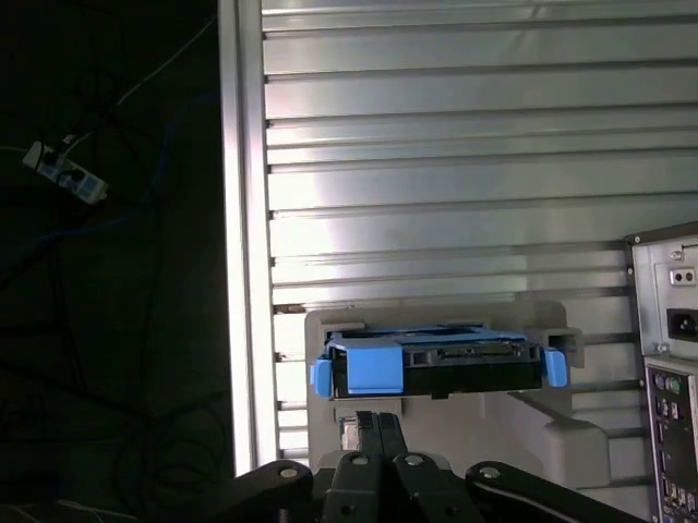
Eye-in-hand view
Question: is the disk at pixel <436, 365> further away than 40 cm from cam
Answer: No.

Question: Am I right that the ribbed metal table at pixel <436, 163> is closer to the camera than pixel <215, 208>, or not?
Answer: Yes.

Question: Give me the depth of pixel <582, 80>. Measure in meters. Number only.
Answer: 0.376

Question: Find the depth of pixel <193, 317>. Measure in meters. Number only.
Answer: 1.161

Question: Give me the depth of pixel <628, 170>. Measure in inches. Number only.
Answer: 14.6

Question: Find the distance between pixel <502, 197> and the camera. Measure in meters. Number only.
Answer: 0.369

